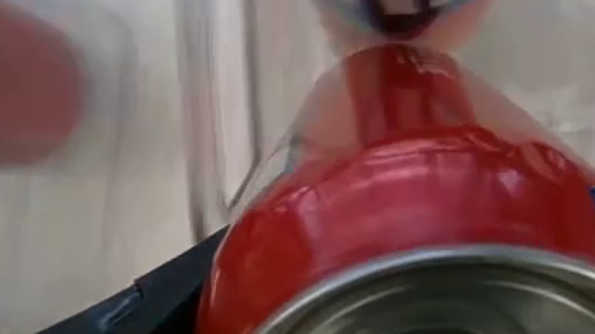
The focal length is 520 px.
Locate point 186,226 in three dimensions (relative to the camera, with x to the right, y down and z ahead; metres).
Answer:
(-0.045, 0.024, 0.219)

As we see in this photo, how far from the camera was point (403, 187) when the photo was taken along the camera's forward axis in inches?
2.55

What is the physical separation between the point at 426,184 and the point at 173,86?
17.6 centimetres

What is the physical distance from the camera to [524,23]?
7.82 inches

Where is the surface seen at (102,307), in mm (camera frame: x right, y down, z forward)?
(-26, 19, 72)

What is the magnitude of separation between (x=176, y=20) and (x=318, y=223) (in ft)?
0.591

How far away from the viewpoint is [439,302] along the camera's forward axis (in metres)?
0.061

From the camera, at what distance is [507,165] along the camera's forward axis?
6.5 cm

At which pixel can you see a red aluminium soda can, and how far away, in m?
(450,273), 0.059 m

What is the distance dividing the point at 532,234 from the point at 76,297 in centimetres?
20.9

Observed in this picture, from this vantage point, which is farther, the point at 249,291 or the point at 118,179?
the point at 118,179

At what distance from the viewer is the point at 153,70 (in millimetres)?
224

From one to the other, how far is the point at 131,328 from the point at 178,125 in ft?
0.533

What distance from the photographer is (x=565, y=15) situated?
196 mm

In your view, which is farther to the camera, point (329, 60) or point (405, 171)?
point (329, 60)

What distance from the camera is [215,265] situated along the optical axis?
0.250 feet

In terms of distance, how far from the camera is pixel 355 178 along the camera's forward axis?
0.068 m

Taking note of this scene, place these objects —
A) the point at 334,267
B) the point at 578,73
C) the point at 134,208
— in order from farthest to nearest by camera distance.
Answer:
the point at 134,208 > the point at 578,73 > the point at 334,267
